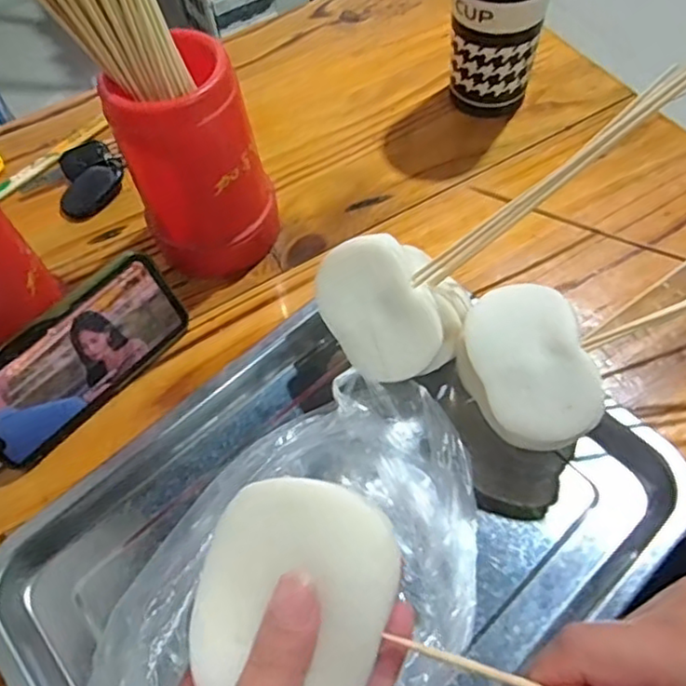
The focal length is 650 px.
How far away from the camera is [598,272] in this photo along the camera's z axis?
0.465 m

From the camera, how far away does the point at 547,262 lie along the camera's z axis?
478 millimetres

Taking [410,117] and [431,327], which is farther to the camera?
[410,117]

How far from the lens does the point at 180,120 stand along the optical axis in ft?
1.253

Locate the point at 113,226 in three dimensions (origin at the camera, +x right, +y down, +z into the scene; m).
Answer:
(-0.186, -0.095, 0.519)

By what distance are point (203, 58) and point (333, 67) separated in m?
0.230

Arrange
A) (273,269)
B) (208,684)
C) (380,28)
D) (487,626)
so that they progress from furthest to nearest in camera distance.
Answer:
(380,28)
(273,269)
(487,626)
(208,684)

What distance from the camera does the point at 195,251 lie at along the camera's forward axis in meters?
0.454

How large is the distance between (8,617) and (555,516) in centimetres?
31.2

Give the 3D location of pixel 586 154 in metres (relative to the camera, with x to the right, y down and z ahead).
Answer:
(0.121, -0.094, 0.316)

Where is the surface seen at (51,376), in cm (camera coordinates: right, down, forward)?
(-18.2, 2.0, 40.6)

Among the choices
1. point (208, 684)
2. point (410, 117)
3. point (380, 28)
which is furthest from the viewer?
point (380, 28)

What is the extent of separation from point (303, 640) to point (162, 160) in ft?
0.987

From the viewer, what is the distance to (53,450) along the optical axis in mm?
424

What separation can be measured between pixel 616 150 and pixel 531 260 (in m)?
0.140

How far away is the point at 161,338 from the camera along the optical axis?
45.1 cm

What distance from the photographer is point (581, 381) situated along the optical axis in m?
0.345

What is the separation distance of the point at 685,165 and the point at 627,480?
0.281 m

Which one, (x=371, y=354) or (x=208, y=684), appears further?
(x=371, y=354)

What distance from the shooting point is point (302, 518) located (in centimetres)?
22.1

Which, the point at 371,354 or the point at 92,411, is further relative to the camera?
the point at 92,411

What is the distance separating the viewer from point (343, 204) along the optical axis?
0.512 m

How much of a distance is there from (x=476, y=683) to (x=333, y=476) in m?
0.131
